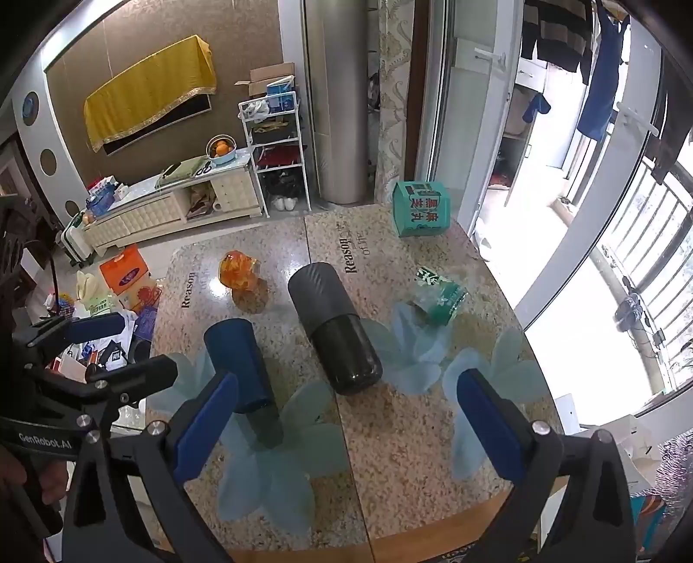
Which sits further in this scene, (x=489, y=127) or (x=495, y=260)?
(x=495, y=260)

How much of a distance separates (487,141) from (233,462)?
3.806 feet

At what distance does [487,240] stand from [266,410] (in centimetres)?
168.8

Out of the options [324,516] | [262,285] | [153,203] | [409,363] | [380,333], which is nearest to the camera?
[324,516]

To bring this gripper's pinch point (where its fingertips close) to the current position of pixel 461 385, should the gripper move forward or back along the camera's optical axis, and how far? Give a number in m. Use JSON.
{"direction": "back", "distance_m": 0.023}

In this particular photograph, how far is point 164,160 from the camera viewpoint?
4.986 ft

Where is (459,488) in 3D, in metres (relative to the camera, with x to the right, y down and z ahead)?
(0.144, 0.252, 0.256)

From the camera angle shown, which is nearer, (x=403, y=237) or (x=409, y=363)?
(x=409, y=363)

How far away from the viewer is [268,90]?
3.646 ft

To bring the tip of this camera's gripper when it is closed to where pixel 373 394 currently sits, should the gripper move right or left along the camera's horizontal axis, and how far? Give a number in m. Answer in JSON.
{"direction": "right", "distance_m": 0.032}

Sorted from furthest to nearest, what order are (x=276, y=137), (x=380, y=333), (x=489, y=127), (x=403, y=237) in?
1. (x=276, y=137)
2. (x=489, y=127)
3. (x=403, y=237)
4. (x=380, y=333)

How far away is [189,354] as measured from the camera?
1.246 feet

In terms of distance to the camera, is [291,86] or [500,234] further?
[500,234]

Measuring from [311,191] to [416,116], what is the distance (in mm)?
895

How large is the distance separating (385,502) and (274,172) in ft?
6.062

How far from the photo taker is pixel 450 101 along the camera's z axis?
1131 millimetres

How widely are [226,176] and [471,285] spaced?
160.0 centimetres

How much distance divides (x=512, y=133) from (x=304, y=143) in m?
1.415

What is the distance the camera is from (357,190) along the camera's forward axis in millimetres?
1706

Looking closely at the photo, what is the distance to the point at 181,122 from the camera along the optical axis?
1332 mm

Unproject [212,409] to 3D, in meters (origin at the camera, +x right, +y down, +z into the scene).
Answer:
(-0.052, 0.043, 0.084)

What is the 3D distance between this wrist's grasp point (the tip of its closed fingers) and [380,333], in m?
0.272

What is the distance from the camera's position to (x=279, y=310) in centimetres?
42.5

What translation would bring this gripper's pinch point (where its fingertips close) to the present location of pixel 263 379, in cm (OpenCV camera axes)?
(-11.1, 7.1, 18.9)

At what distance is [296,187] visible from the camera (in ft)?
5.554

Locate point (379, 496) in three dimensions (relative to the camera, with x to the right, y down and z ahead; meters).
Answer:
(0.038, 0.251, 0.260)

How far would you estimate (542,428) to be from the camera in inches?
2.50
